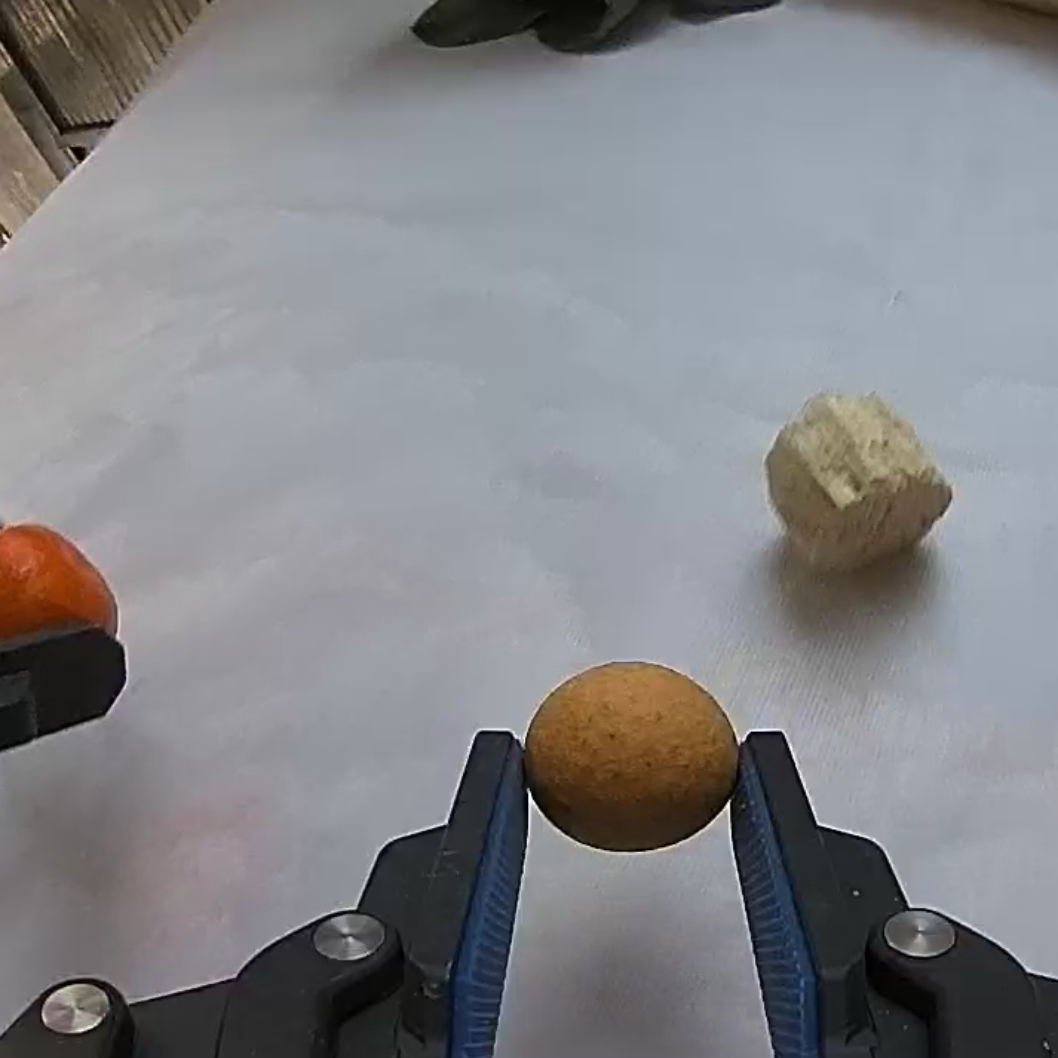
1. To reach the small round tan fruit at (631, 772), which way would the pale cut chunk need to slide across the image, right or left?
left
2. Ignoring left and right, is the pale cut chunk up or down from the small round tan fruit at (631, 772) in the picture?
up
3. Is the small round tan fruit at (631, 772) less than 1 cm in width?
no
